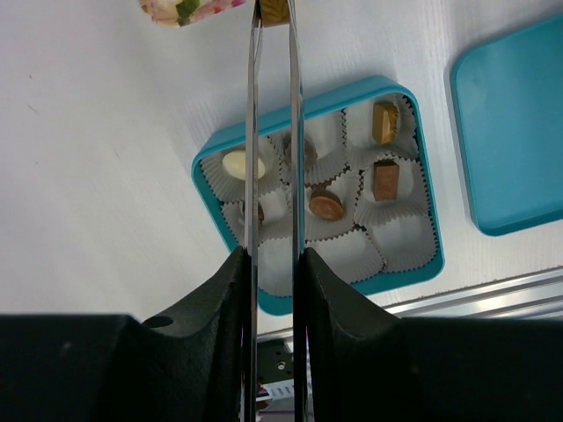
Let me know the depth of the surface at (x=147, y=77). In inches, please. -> 11.8 inches from the camera.
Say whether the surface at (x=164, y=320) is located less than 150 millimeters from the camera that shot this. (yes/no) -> yes
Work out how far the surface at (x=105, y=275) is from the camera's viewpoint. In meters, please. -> Roughly 0.411 meters from the viewpoint.
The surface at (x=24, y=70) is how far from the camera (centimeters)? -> Roughly 30.1 centimeters from the viewpoint.
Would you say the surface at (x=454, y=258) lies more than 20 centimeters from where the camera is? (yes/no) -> yes
